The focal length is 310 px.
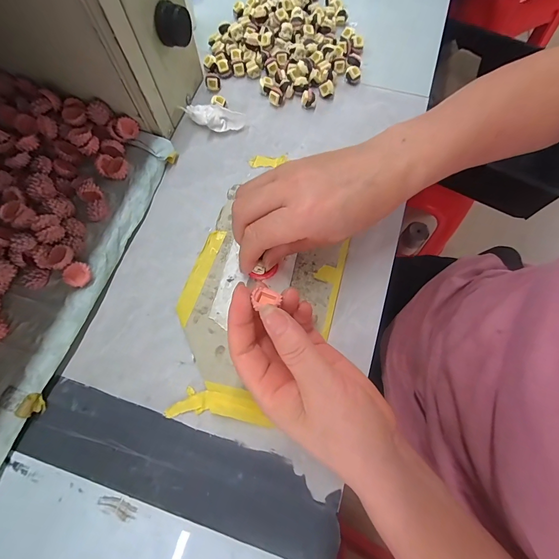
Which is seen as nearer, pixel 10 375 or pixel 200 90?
pixel 10 375

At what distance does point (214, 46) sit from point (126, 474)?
17.03 inches

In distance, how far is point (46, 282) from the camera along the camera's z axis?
0.865 ft

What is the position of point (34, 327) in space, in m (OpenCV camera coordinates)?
(-0.195, 0.038, 0.250)

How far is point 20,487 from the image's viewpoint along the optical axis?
22.1 cm

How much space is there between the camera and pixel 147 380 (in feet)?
0.815

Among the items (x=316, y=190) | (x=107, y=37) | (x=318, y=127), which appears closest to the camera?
(x=316, y=190)

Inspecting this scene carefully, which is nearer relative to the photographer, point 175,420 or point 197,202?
point 175,420

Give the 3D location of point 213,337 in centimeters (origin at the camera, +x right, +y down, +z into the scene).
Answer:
(-5.4, 4.7, 25.6)

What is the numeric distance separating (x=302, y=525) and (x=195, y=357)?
138 mm

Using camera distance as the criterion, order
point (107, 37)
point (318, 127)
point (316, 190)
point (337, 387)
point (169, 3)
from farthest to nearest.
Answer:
point (318, 127) → point (169, 3) → point (107, 37) → point (316, 190) → point (337, 387)

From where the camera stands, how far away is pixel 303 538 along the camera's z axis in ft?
0.685

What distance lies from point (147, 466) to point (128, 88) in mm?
303

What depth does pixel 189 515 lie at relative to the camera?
8.47 inches

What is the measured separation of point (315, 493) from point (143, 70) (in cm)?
36.0

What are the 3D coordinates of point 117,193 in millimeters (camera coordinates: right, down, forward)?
(-152, -81, 296)

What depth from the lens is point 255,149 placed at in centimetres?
32.3

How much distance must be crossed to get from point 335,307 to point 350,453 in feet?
0.380

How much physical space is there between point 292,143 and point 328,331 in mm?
199

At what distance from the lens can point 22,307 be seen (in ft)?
0.845

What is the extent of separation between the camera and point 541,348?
0.217 metres

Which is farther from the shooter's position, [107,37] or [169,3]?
[169,3]

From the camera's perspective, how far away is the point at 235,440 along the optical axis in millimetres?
232
